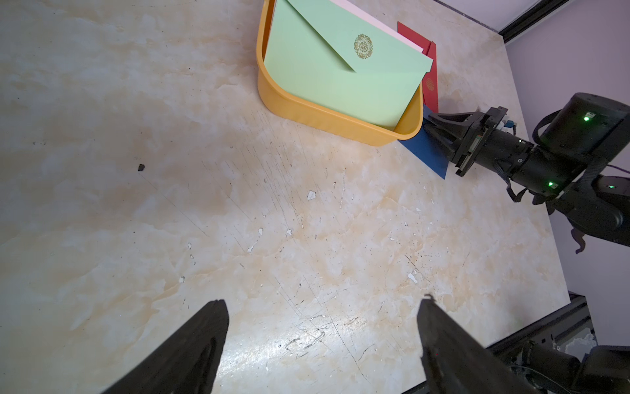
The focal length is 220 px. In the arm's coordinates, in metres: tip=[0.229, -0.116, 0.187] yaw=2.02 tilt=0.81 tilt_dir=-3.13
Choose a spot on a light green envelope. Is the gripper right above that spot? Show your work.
Light green envelope: at (333, 59)
Spot straight below the gripper: (254, 273)
Error right in the picture ≈ 0.073 m
Error up in the picture ≈ 0.247 m
Picture right, in the arm's axes = (cos(yaw), sin(yaw)) = (cos(2.02), sin(2.02)) = (-0.434, 0.901)
Picture up, in the arm's axes = (-sin(yaw), cos(yaw)) = (-0.901, -0.434)
Move = error right × picture right + error up × picture up = 0.073 × (-0.434, 0.901) + 0.247 × (-0.901, -0.434) = (-0.254, -0.041) m
New position = tip + move = (0.229, -0.116) + (-0.254, -0.041) = (-0.025, -0.157) m
Length of the move = √((-0.254)² + (-0.041)²) = 0.257 m
Lined up (within 0.02 m)? 0.257 ≥ 0.02, so no
